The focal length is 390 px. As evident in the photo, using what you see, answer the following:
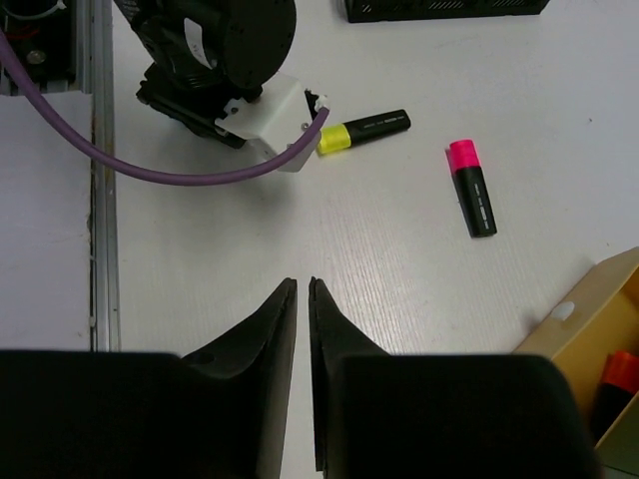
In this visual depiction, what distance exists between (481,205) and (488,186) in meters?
0.04

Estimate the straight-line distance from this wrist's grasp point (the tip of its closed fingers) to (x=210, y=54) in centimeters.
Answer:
14.6

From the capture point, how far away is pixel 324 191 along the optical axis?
40.1 cm

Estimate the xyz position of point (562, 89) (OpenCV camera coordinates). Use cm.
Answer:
(28.9, -18.6, 46.1)

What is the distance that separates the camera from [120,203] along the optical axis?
1.267 feet

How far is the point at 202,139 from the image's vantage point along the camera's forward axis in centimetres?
41.5

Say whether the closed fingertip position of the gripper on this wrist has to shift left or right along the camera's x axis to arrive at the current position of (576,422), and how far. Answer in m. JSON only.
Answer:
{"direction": "right", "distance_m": 0.027}

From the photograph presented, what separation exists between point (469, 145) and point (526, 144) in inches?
3.08

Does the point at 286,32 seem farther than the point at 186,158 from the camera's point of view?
No

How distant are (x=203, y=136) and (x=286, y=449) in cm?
31.3

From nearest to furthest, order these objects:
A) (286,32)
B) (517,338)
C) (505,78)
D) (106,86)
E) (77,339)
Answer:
(286,32)
(77,339)
(517,338)
(106,86)
(505,78)

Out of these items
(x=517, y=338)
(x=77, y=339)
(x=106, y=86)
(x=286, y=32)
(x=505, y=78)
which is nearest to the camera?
(x=286, y=32)

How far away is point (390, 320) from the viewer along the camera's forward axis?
36.1 cm

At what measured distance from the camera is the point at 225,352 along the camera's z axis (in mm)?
80

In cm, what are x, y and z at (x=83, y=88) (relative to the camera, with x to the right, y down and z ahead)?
(-26.1, -17.3, 42.7)

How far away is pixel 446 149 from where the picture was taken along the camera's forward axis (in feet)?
1.40

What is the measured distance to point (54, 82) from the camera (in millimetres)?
426

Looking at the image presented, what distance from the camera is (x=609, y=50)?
0.48 m

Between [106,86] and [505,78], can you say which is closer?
[106,86]

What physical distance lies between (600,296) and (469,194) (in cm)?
14.5

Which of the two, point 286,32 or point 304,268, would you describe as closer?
point 286,32

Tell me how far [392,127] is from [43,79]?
1.264ft

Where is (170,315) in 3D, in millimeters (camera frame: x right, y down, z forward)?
(-135, 64, 352)

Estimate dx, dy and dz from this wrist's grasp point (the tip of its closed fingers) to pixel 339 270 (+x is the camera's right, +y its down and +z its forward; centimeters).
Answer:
(2.5, 0.8, 22.5)

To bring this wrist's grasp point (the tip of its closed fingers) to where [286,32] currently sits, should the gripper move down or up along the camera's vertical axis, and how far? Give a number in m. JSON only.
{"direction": "up", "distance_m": 0.139}

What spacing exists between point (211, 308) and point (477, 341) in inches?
9.72

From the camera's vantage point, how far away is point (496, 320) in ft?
1.20
